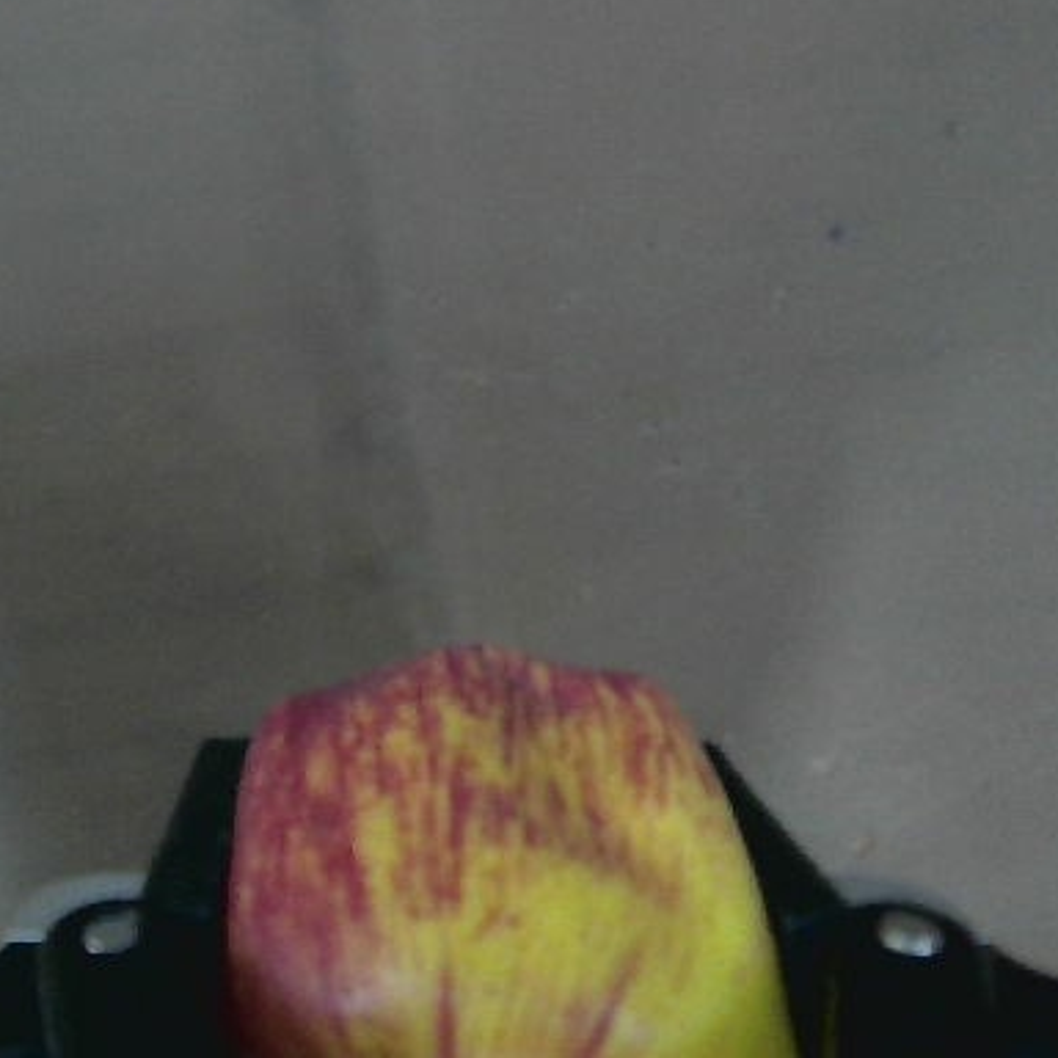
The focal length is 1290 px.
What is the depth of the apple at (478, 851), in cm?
11.6
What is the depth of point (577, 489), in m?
0.19
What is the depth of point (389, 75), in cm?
17.4
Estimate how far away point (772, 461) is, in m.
0.18
